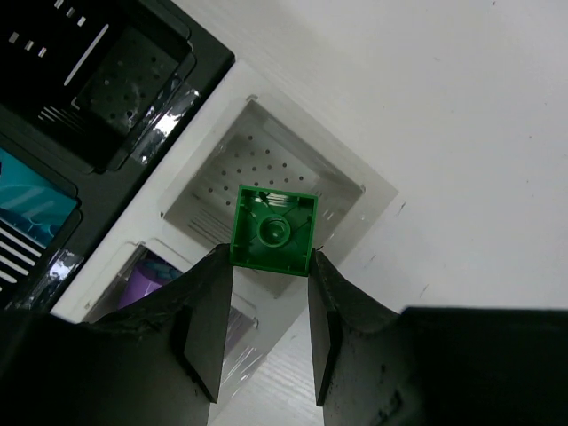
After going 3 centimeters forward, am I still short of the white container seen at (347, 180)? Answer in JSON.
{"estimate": true}
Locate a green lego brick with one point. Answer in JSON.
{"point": [274, 229]}
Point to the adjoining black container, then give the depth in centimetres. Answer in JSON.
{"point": [204, 67], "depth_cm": 16.4}
